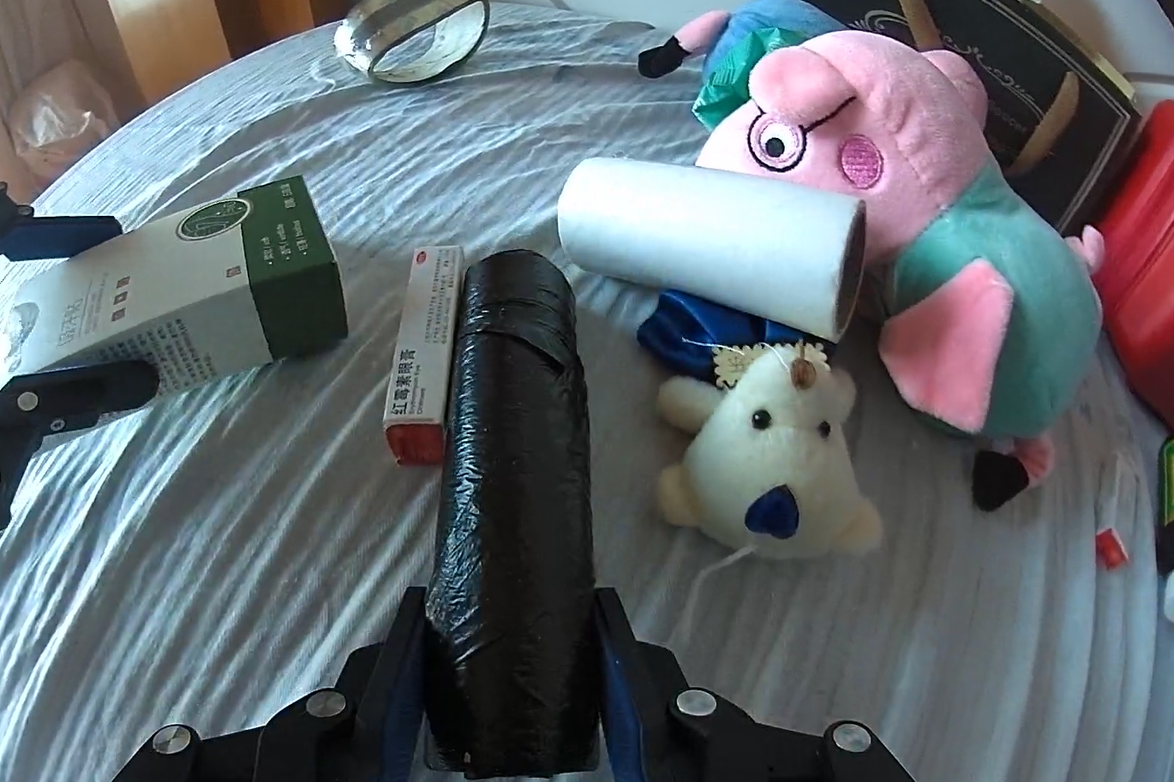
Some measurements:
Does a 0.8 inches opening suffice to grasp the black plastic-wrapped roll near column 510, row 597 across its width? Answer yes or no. no
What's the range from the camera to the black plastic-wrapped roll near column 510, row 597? About 3.9 inches.
